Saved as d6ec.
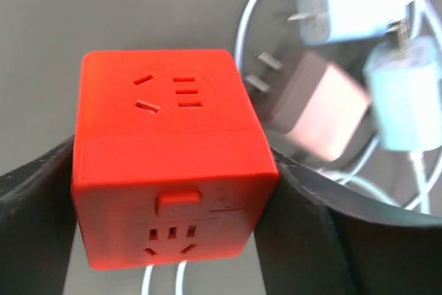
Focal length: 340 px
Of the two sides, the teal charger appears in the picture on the right.
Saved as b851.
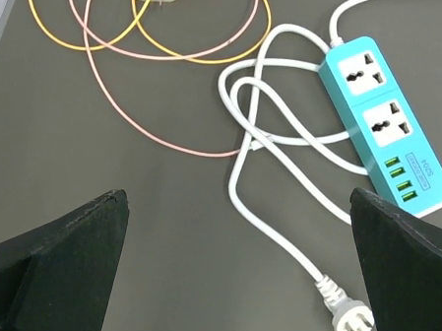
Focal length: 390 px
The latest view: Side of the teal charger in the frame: right.
